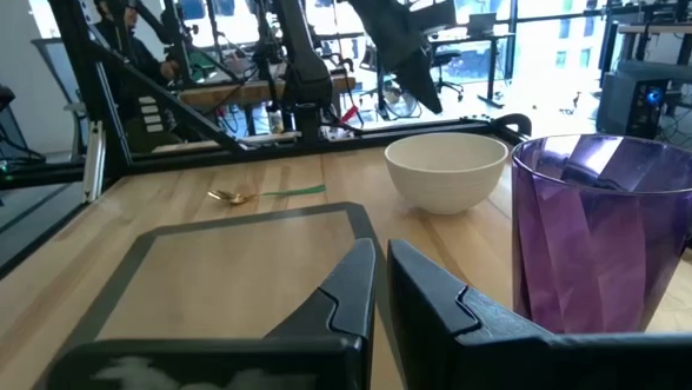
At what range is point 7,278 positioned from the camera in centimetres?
42.8

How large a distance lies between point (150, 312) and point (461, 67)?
455.3cm

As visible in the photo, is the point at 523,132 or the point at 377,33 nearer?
the point at 377,33

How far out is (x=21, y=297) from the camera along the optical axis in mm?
393

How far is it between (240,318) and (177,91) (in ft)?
5.385

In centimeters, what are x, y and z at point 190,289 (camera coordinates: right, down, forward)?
(-15.5, 9.4, 38.3)

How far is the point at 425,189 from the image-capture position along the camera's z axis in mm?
453

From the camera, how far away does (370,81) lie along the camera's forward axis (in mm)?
4199

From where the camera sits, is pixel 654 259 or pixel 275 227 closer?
pixel 654 259

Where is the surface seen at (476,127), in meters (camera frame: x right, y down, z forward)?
(0.258, -0.133, 0.756)

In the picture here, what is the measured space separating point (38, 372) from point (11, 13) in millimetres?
4089

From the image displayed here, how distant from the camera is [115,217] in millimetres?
554

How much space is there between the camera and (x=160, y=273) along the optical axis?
411mm

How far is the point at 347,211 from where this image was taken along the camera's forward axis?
507 millimetres

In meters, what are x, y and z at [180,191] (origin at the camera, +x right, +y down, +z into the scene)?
(-0.268, -0.006, 0.625)

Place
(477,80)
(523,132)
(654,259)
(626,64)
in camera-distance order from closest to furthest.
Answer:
(654,259) → (523,132) → (626,64) → (477,80)

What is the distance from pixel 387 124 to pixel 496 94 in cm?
401.2

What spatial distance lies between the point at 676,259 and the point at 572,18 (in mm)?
4730

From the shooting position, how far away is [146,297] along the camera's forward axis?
377mm

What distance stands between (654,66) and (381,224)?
3539 millimetres

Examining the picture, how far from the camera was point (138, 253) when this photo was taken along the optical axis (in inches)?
17.89

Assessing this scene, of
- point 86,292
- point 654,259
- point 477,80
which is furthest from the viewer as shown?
point 477,80

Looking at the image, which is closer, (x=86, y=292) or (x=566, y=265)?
(x=566, y=265)
